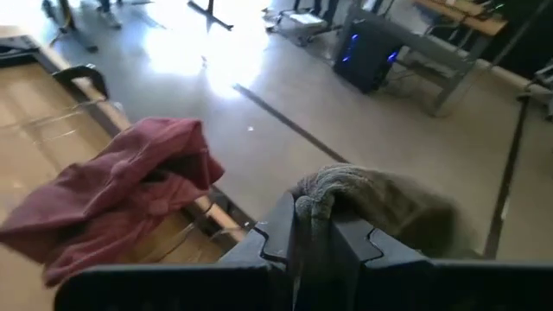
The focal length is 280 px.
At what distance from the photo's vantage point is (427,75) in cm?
252.3

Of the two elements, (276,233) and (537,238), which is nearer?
(276,233)

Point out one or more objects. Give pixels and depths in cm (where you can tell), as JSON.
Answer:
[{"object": "grey hat", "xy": [380, 203]}, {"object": "red hat", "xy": [130, 194], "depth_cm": 25.0}]

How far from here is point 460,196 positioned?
1.836 meters

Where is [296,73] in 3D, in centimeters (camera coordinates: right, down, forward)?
(13.5, -76.0, 255.4)

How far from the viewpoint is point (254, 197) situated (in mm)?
1497

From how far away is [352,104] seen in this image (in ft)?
7.822

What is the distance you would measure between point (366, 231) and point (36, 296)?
410mm

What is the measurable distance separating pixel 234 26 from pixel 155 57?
41.97 inches

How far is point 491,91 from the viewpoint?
3.272 metres

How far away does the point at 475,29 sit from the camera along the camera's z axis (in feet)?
6.658

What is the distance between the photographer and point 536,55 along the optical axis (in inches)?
121.59

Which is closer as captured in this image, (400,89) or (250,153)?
(250,153)

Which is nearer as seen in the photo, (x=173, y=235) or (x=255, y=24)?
(x=173, y=235)

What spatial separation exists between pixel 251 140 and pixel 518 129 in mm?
2679

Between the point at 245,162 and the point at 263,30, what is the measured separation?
1976mm

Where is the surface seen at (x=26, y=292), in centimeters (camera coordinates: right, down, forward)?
(-29.0, 15.3, 31.6)

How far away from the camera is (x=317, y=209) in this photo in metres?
0.087
